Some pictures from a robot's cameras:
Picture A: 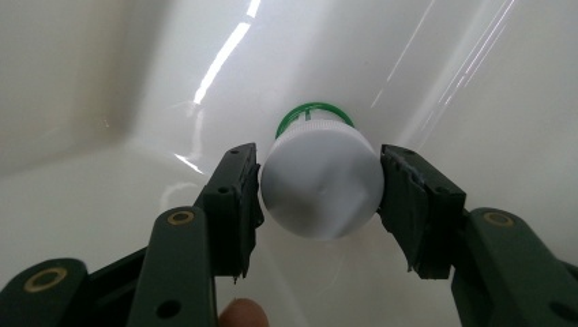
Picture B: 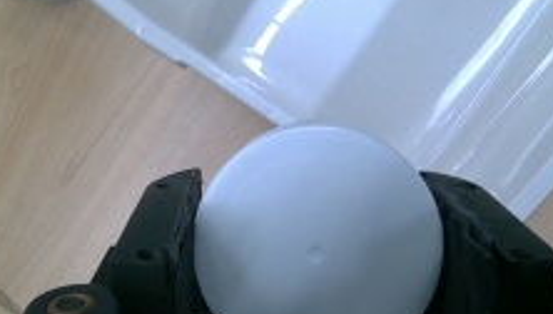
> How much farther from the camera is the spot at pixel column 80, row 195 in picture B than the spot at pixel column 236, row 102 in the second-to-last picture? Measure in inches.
7.0
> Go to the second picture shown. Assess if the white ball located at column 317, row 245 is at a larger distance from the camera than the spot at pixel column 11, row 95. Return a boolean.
False
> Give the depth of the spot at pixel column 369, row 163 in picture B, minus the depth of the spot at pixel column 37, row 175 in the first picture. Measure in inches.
-2.7
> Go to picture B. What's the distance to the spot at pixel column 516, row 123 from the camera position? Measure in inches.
11.7
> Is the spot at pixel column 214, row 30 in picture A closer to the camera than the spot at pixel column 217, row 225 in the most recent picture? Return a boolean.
False
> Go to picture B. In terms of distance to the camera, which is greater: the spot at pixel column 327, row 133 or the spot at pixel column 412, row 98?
spot at pixel column 412, row 98
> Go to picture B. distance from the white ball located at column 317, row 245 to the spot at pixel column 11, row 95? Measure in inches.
11.6
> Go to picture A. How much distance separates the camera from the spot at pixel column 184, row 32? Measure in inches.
5.3
